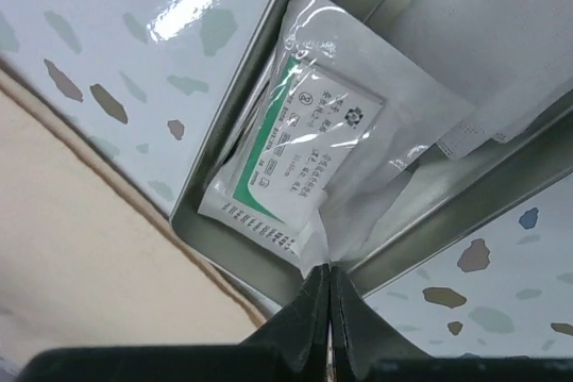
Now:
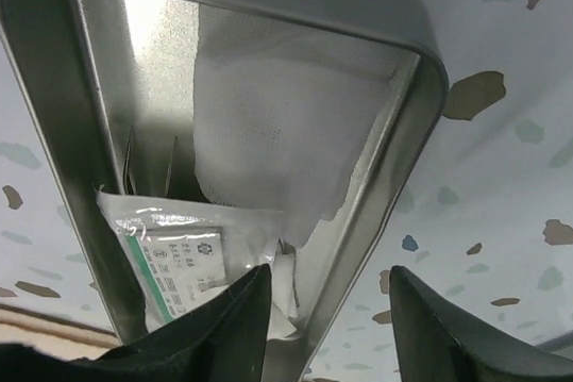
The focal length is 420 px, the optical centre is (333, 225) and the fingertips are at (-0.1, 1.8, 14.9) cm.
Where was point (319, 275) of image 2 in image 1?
[409, 217]
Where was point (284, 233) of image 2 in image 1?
[446, 137]
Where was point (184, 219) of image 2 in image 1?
[361, 71]
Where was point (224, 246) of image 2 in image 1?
[373, 125]
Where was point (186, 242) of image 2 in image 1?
[343, 98]
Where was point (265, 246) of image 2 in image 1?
[408, 148]
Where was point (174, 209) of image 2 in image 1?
[365, 52]
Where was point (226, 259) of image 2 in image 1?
[360, 142]
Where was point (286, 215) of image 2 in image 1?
[470, 113]
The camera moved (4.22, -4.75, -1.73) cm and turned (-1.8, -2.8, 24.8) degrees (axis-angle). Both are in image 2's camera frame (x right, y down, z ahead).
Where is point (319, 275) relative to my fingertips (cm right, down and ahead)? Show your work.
In image 1: (409, 217)
Lens distortion: small
Corrected for the turn = (409, 217) rotated by (1.8, 2.8, -24.8) degrees = (417, 168)
Shift in y = 168 − 275 = -107 px
Pixels from centre = 168 − 225 = -57 px
Depth = (focal length × move down − pixels from centre × move ahead) ÷ shift = (420 × (-4.75) − (-57) × (-1.73)) ÷ (-107) = (-1995 − 98.61) ÷ (-107) = -2093.61 ÷ (-107) = 19.6 cm
Right of the camera = (x − centre x) × depth ÷ focal length = (319 − 333) × 19.6 ÷ 420 = -0.7 cm
Down from the camera = (y − centre y) × depth ÷ focal length = (275 − 225) × 19.6 ÷ 420 = 2.3 cm
Offset = (right, down, depth) − fingertips = (-0.7, 2.3, 19.6) − (-0.1, 1.8, 14.9) = (-0.6, 0.5, 4.7) cm
Between the fingers? no
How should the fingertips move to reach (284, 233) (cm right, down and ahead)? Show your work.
In image 1: (446, 137)
Lens distortion: small
Corrected for the turn = (446, 137) rotated by (1.8, 2.8, -24.8) degrees = (417, 78)
Shift in y = 78 − 233 = -155 px
Pixels from centre = 78 − 225 = -147 px
Depth = (focal length × move down − pixels from centre × move ahead) ÷ shift = (420 × (-4.75) − (-147) × (-1.73)) ÷ (-155) = (-1995 − 254.31) ÷ (-155) = -2249.31 ÷ (-155) = 14.5 cm
Right of the camera = (x − centre x) × depth ÷ focal length = (284 − 333) × 14.5 ÷ 420 = -1.7 cm
Down from the camera = (y − centre y) × depth ÷ focal length = (233 − 225) × 14.5 ÷ 420 = 0.3 cm
Offset = (right, down, depth) − fingertips = (-1.7, 0.3, 14.5) − (-0.1, 1.8, 14.9) = (-1.6, -1.5, -0.4) cm
Between the fingers? maybe
